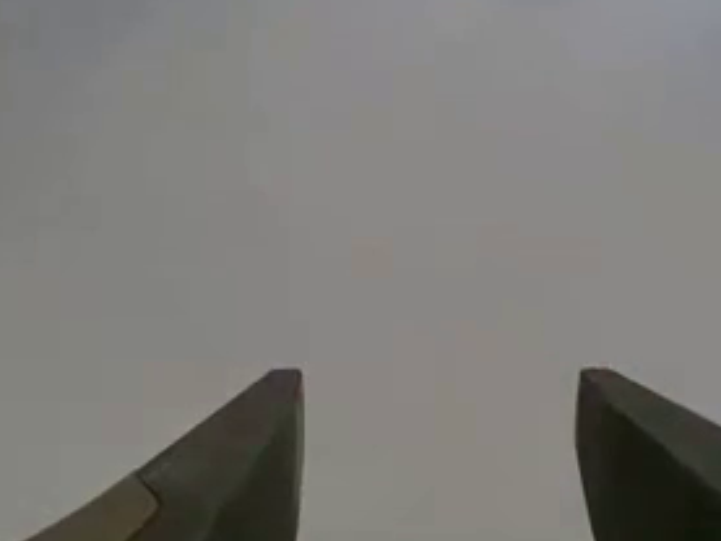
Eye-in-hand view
Question: If I drew a straight line from the spot at 232,9 to the spot at 339,258, how long would it be in millimetres? A rough figure will do. Spell it out.
Answer: One hundred fourteen millimetres.

Question: If I drew a straight line from the spot at 196,417 to the spot at 204,373, how long would it be in millimetres? A rough figure will do. Spell it out.
Answer: Twelve millimetres.

Question: If I drew a straight line from the spot at 636,35 to the spot at 456,204, how long would it be in millimetres? A rough figure will do. Spell it out.
Answer: One hundred twenty-one millimetres.

Question: Which is farther from the spot the photo was taken from, the spot at 196,417 or the spot at 636,35?
Answer: The spot at 636,35.

Question: camera to the spot at 92,146 distance pls
[millimetres] A rough figure will do. Spell it out.
Answer: Two hundred thirty-nine millimetres.

